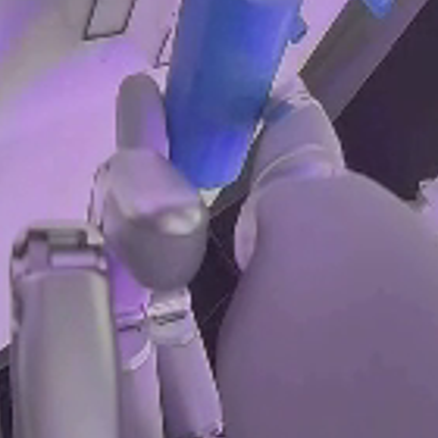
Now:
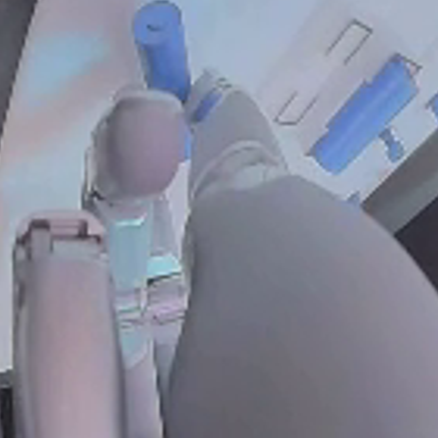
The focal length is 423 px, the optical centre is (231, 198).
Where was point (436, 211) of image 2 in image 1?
[376, 78]
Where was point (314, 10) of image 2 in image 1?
out of view
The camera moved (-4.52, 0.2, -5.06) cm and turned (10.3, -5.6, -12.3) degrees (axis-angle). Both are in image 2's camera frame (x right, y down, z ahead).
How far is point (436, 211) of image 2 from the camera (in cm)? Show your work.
In image 1: (376, 78)
Lens distortion: too large to triangulate
Depth: about 75.1 cm
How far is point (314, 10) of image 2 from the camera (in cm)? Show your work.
In image 1: out of view, so can't triangulate
Depth: about 16.2 cm
